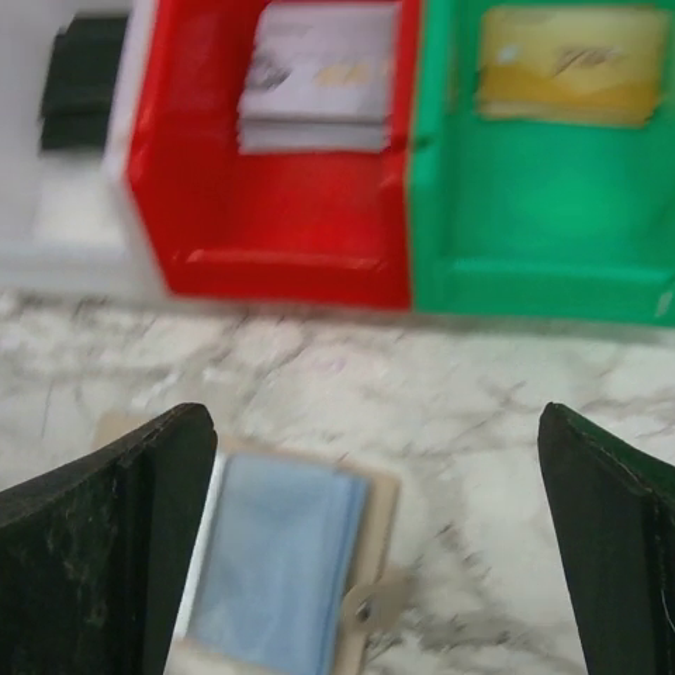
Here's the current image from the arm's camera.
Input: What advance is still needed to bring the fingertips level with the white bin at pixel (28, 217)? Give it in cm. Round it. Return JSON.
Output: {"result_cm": 20}
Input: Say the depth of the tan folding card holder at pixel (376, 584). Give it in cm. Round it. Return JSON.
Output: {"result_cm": 28}
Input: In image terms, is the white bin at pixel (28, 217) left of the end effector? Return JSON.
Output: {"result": true}
